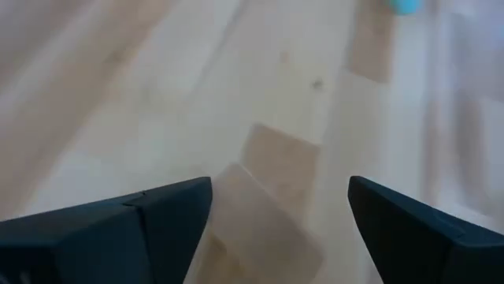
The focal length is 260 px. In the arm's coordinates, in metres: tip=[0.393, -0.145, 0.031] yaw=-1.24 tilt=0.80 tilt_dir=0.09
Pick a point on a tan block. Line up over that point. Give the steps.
Tan block: pixel (264, 225)
Where the gripper would land: (256, 205)
Offset right in the picture ≈ 0.005 m
Offset up in the picture ≈ -0.010 m
Picture right, in the arm's axes = (cos(yaw), sin(yaw)) = (cos(-1.24), sin(-1.24)) = (0.325, -0.946)
Picture up, in the arm's axes = (-sin(yaw), cos(yaw)) = (0.946, 0.325)
Move = offset right × picture right + offset up × picture up = 0.005 × (0.325, -0.946) + (-0.010) × (0.946, 0.325) = (-0.008, -0.008) m
Target = tip + move = (0.393, -0.145) + (-0.008, -0.008) = (0.385, -0.153) m
Distance to move = √((-0.008)² + (-0.008)²) = 0.011 m
Already lined up (within 0.02 m)? 0.011 < 0.02, so yes
